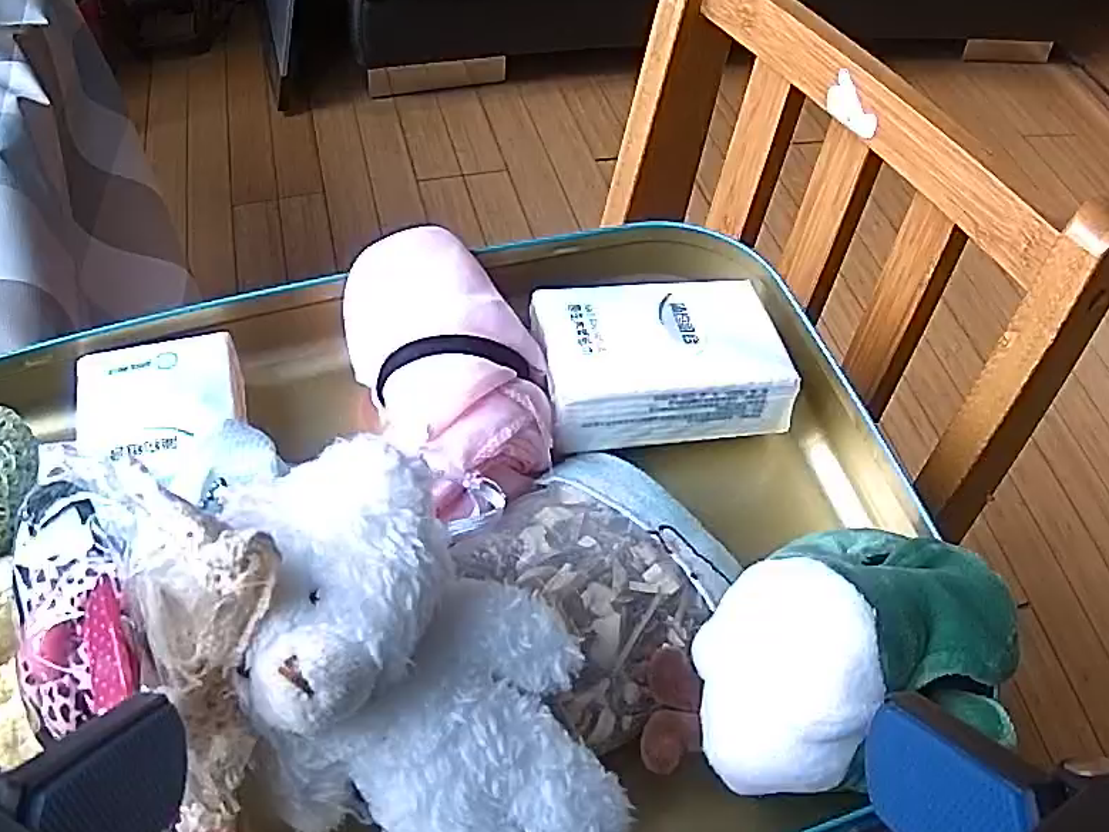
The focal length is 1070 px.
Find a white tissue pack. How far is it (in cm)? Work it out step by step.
Pixel: (647, 362)
Edges: (550, 372), (786, 351)
Apparent size = √((786 − 550)² + (372 − 351)²) = 237 px
Real size ≈ 7.0 cm
Depth = focal length × real size / apparent size = 1070 × 7.0 / 237 = 31.6 cm
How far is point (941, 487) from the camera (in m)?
0.359
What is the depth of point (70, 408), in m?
0.316
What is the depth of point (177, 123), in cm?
107.6
